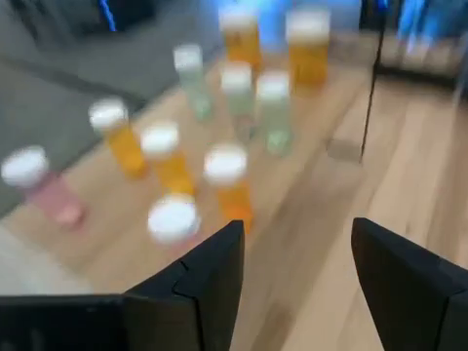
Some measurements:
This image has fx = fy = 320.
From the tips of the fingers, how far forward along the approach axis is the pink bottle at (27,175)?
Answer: Approx. 9.7 cm
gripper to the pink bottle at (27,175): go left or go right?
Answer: Left
